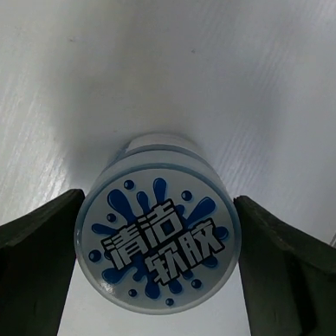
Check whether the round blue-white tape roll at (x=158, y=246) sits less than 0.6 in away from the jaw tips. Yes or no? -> no
